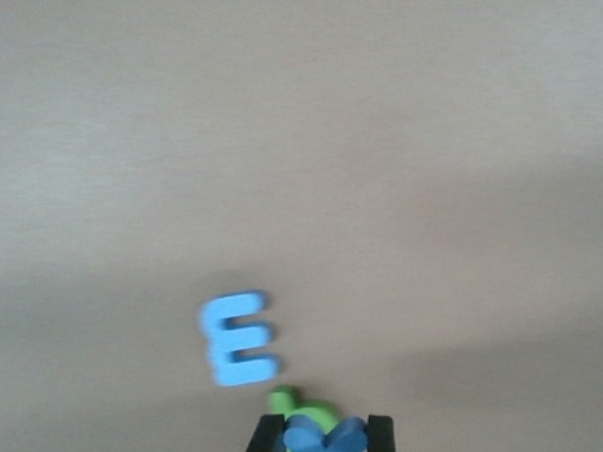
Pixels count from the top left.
What depth does the camera see pixel [287, 161] at? Measure in mm.
=> 213
Relative to the camera, is pixel [531, 38] farther off than pixel [129, 291]?
=> No.
camera to pixel [379, 107] distance pls
Measure in mm.
=> 206
Compute the norm of the vector from pixel [401, 222] to pixel [185, 164]. Measure in mm.
=> 88
Depth to pixel [448, 286], please. Measure in mm.
=> 208
